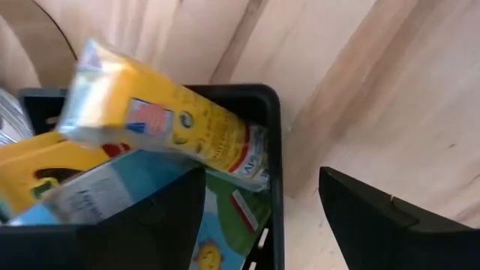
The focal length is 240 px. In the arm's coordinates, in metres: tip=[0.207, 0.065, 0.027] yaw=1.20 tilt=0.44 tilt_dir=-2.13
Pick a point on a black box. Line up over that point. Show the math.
Black box: pixel (274, 142)
Going straight down, the gripper lands at: (267, 176)
Error right in the picture ≈ 0.008 m
Error up in the picture ≈ 0.021 m
Picture right, in the arm's axes = (cos(yaw), sin(yaw)) = (cos(1.20), sin(1.20)) = (0.362, 0.932)
Picture up, in the arm's axes = (-sin(yaw), cos(yaw)) = (-0.932, 0.362)
Move = error right * picture right + error up * picture up = 0.008 * (0.362, 0.932) + 0.021 * (-0.932, 0.362) = (-0.017, 0.015) m
Target = tip + move = (0.207, 0.065) + (-0.017, 0.015) = (0.190, 0.080) m
Distance to move = sqrt((-0.017)^2 + 0.015^2) = 0.023 m
Lined up before the move (within 0.02 m)? 0.023 >= 0.02, so no
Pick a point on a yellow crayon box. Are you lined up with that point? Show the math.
Yellow crayon box: pixel (165, 119)
Going straight down, the gripper lands at: (267, 176)
Error right in the picture ≈ -0.017 m
Error up in the picture ≈ 0.033 m
Picture right, in the arm's axes = (cos(yaw), sin(yaw)) = (cos(1.20), sin(1.20)) = (0.362, 0.932)
Picture up, in the arm's axes = (-sin(yaw), cos(yaw)) = (-0.932, 0.362)
Move = error right * picture right + error up * picture up = -0.017 * (0.362, 0.932) + 0.033 * (-0.932, 0.362) = (-0.037, -0.004) m
Target = tip + move = (0.207, 0.065) + (-0.037, -0.004) = (0.170, 0.061) m
Distance to move = sqrt((-0.037)^2 + (-0.004)^2) = 0.037 m
Lined up (within 0.02 m)? 0.037 >= 0.02, so no
